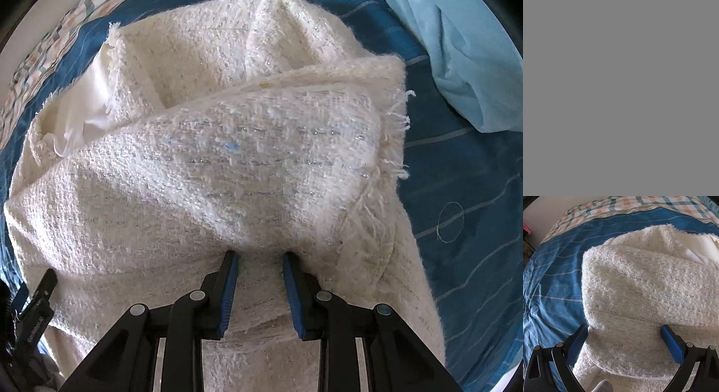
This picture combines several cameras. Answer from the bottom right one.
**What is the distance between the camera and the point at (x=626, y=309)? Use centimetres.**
11.2 centimetres.

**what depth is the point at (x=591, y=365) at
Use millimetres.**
91 millimetres.

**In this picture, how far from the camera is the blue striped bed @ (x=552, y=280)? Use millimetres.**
214 millimetres.

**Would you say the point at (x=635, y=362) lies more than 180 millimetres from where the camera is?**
No.

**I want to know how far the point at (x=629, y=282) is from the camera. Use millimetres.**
117 millimetres.

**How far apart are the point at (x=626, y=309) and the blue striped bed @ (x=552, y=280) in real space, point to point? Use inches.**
9.4 inches.

